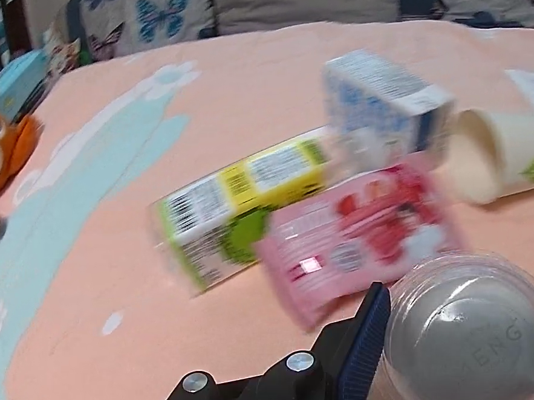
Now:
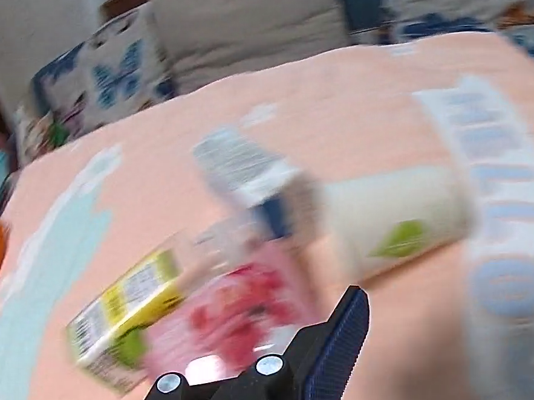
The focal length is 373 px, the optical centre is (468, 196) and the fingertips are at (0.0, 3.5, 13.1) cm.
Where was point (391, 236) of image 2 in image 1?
[533, 162]
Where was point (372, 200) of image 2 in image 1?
[525, 130]
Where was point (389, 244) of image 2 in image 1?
[531, 168]
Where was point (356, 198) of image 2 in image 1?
[509, 127]
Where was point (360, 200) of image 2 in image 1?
[512, 129]
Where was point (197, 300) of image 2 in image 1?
[343, 189]
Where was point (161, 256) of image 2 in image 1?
[302, 144]
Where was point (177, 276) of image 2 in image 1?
[324, 163]
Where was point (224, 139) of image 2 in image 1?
[365, 60]
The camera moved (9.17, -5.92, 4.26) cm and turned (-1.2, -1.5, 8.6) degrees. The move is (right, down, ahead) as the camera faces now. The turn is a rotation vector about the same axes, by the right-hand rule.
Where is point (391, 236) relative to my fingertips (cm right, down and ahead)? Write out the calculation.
Same point in image 1: (533, 162)
Lens distortion: small
Corrected for the turn = (533, 162) rotated by (1.2, 1.5, -8.6) degrees = (537, 144)
Shift in x = 537 - 391 = 146 px
Pixels from centre = 537 - 468 = 69 px
Depth = (focal length * move right - pixels from centre * move ahead) / shift = (373 * 9.17 - 69 * 4.26) / 146 = (3420.41 - 293.94) / 146 = 3126.47 / 146 = 21.4 cm
Right of the camera = (x - centre x) * depth / focal length = (391 - 468) * 21.4 / 373 = -4.4 cm
Down from the camera = (y - centre y) * depth / focal length = (236 - 196) * 21.4 / 373 = 2.3 cm
From the fingertips = (right, down, depth) - fingertips = (-4.4, 2.3, 21.4) - (0.0, 3.5, 13.1) = (-4.4, -1.2, 8.3) cm
Between the fingers? no
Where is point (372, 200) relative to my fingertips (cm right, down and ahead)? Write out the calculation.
Same point in image 1: (525, 130)
Lens distortion: small
Corrected for the turn = (525, 130) rotated by (1.2, 1.5, -8.6) degrees = (524, 113)
Shift in x = 524 - 372 = 152 px
Pixels from centre = 524 - 468 = 56 px
Depth = (focal length * move right - pixels from centre * move ahead) / shift = (373 * 9.17 - 56 * 4.26) / 152 = (3420.41 - 238.56) / 152 = 3181.85 / 152 = 20.9 cm
Right of the camera = (x - centre x) * depth / focal length = (372 - 468) * 20.9 / 373 = -5.4 cm
Down from the camera = (y - centre y) * depth / focal length = (200 - 196) * 20.9 / 373 = 0.2 cm
From the fingertips = (right, down, depth) - fingertips = (-5.4, 0.2, 20.9) - (0.0, 3.5, 13.1) = (-5.4, -3.3, 7.8) cm
Between the fingers? no
